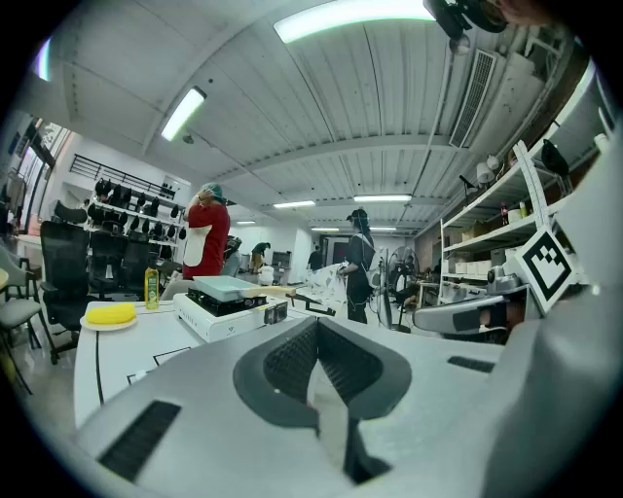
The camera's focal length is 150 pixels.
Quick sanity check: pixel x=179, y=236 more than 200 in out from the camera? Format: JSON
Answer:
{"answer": false}
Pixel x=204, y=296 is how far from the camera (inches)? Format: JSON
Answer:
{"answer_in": 15.4}
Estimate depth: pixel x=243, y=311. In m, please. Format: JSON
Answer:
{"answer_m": 0.373}
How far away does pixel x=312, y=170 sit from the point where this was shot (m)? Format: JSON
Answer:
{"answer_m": 2.796}
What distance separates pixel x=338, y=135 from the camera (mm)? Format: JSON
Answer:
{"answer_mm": 1846}
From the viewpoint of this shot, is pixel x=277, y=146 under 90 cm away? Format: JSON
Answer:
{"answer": false}
